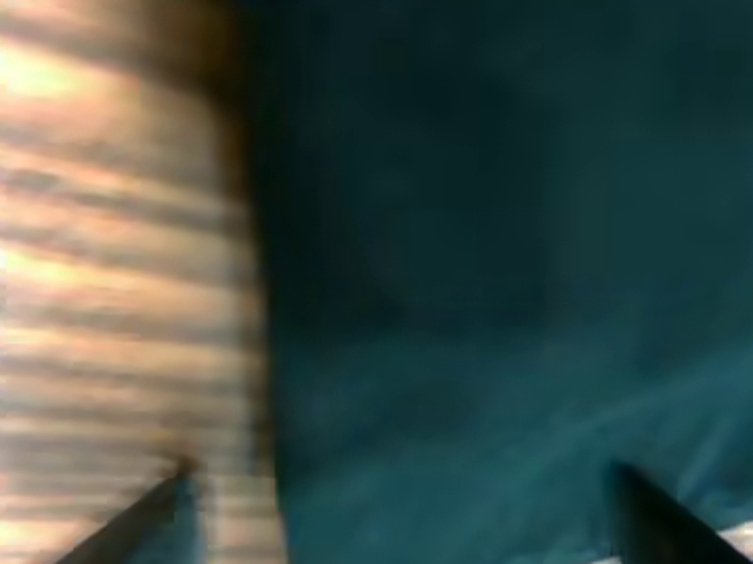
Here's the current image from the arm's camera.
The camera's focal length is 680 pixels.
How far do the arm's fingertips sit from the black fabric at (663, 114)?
It's 6.0 cm.
